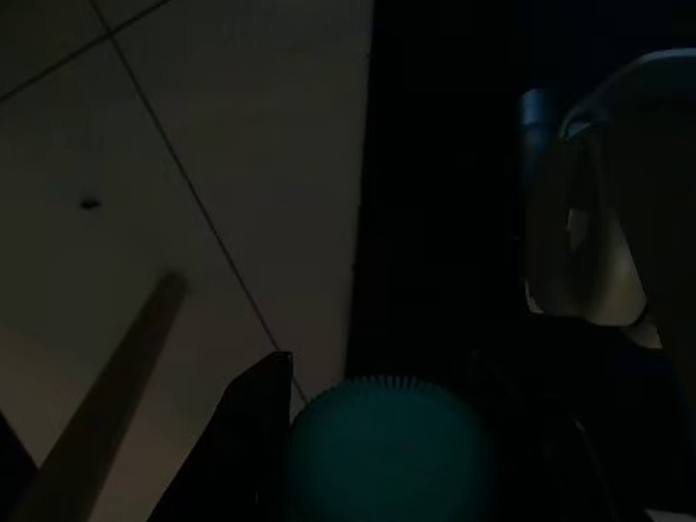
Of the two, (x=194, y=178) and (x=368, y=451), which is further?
(x=194, y=178)

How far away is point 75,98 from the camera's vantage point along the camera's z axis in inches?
23.75

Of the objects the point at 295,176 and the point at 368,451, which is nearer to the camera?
the point at 368,451

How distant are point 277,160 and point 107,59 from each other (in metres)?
0.164

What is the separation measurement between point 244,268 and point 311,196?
91 mm

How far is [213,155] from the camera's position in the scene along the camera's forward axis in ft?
1.996

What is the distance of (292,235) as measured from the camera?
0.623 metres

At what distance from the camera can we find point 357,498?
0.081 m

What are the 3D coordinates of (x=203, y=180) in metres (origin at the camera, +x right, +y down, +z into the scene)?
(-0.126, -0.070, 0.615)

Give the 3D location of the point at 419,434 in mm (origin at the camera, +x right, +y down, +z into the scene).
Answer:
(9, 21, 85)

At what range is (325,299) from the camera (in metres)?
0.636

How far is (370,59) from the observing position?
0.575 metres

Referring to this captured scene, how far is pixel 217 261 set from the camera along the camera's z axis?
634 millimetres

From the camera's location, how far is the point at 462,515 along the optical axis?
0.261ft

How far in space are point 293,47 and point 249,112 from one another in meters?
0.065

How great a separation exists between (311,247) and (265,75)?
5.89 inches

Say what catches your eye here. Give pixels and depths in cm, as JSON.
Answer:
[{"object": "teal cap", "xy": [387, 476], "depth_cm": 8.2}]
